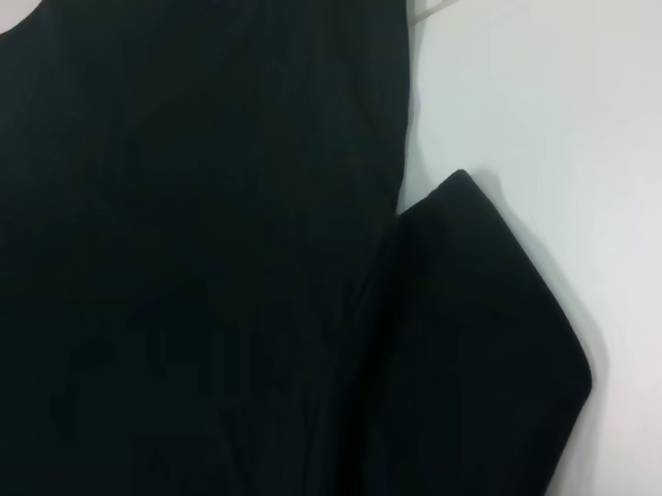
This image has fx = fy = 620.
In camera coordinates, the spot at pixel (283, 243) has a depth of 31.1 cm.
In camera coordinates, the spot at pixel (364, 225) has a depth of 28.8 cm.
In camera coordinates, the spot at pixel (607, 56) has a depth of 25.8 cm.
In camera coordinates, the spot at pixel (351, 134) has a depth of 32.2 cm.
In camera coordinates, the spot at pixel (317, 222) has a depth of 30.6 cm.
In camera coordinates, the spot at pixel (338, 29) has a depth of 36.0 cm.
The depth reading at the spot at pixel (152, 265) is 35.7 cm.
